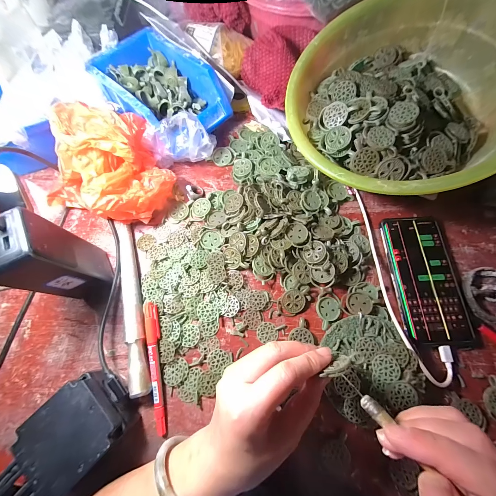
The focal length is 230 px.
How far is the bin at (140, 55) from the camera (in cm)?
35.4
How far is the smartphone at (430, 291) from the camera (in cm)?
29.9
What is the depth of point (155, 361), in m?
0.261
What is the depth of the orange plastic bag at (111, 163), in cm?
31.3
